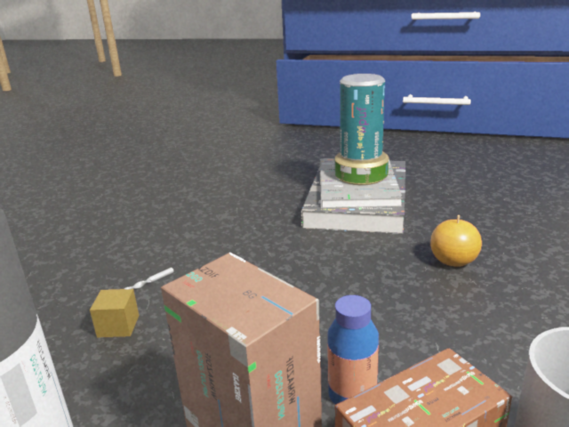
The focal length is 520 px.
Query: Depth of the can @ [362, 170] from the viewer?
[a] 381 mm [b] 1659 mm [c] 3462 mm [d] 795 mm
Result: [d]
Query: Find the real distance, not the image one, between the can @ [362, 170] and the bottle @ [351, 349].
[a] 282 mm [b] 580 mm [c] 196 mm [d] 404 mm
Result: [d]
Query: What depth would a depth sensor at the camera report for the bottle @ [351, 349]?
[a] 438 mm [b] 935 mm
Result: [a]
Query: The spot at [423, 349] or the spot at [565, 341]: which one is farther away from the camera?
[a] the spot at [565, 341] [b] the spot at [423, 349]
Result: [b]
